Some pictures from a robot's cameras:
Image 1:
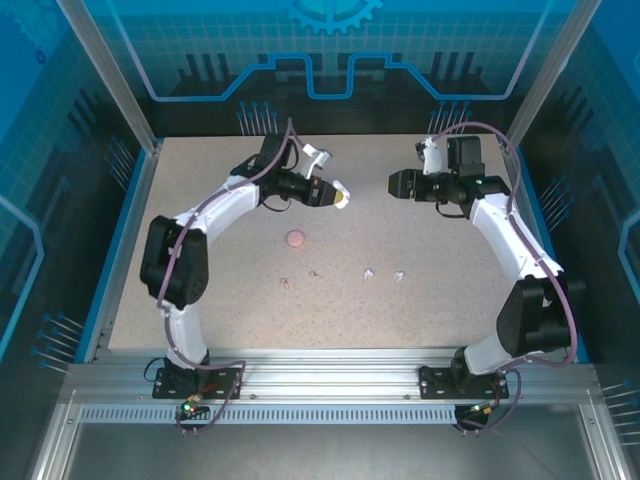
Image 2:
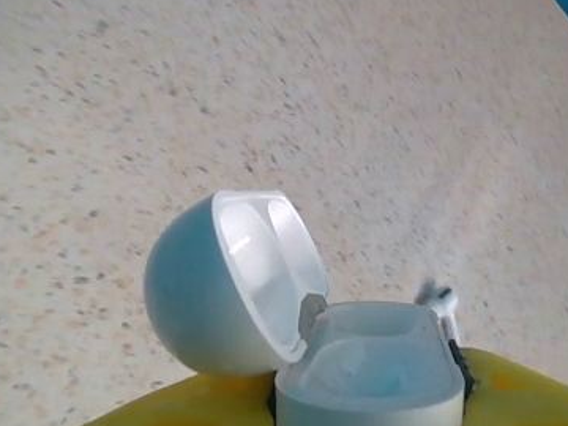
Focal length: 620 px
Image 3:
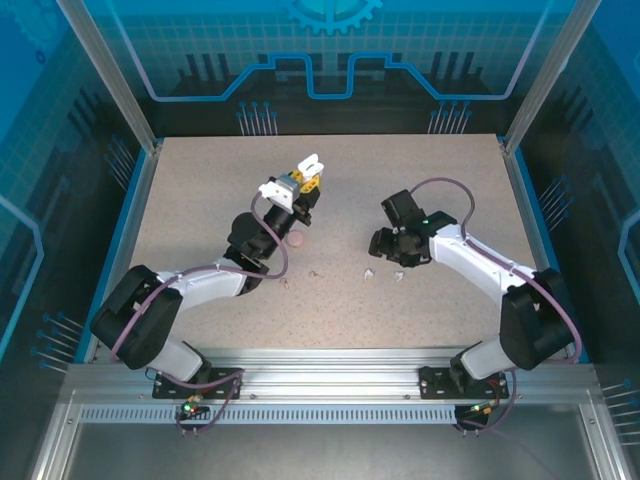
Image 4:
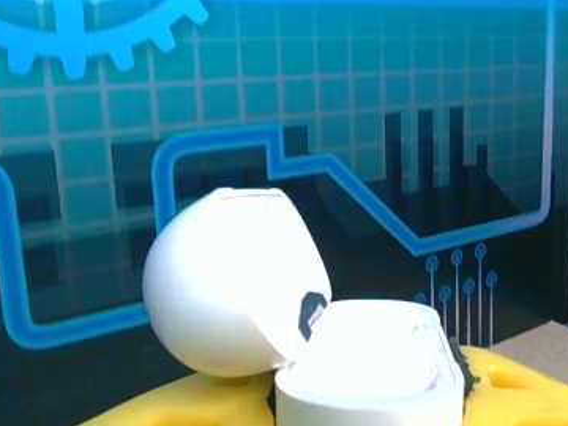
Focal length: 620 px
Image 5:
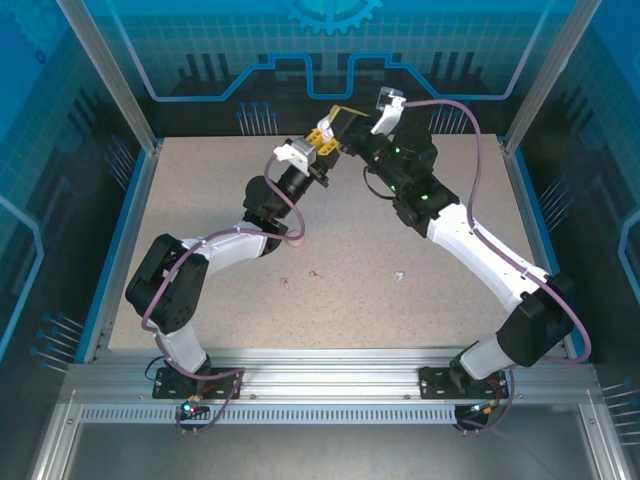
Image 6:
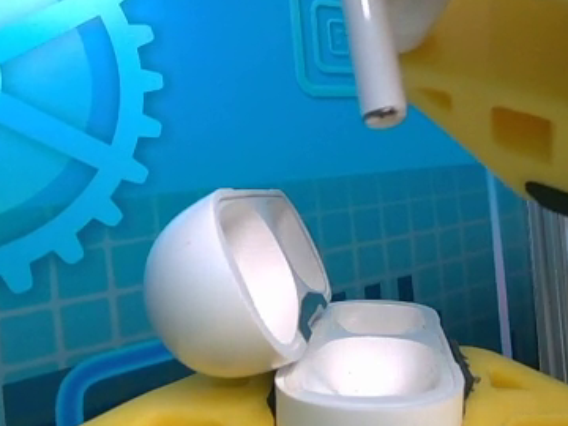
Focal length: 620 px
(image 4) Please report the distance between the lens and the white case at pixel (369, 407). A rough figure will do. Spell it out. six centimetres
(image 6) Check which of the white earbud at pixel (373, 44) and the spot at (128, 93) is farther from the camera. the spot at (128, 93)
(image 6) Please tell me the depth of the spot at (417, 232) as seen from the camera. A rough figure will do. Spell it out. sixty-three centimetres
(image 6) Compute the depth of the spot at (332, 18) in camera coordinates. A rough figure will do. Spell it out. fifty-seven centimetres
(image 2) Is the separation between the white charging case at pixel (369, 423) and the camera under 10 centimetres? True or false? true
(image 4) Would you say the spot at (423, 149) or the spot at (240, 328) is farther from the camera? the spot at (423, 149)
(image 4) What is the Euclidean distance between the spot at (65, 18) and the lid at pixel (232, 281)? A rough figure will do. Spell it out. forty-five centimetres
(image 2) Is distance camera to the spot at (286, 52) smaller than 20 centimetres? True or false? false
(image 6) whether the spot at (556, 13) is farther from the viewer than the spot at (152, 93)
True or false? false
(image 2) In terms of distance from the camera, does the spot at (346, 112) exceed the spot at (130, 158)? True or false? true
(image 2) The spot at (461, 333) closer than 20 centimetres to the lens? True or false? false
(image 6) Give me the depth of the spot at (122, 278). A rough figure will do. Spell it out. forty-seven centimetres
